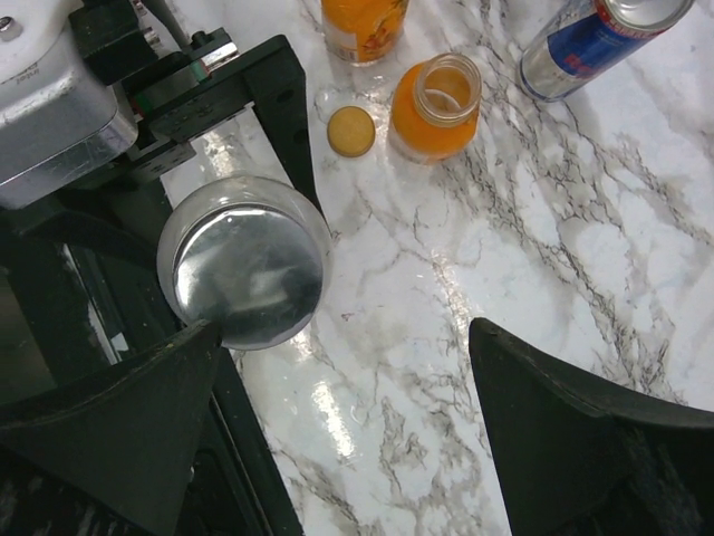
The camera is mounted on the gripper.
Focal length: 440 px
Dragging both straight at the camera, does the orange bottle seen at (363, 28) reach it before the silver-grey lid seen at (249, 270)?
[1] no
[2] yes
1
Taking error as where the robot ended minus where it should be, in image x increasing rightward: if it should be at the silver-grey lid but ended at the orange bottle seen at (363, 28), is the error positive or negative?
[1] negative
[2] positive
2
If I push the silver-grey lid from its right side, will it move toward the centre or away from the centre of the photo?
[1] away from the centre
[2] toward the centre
1
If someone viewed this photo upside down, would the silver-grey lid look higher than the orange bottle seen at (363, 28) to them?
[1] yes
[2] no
1
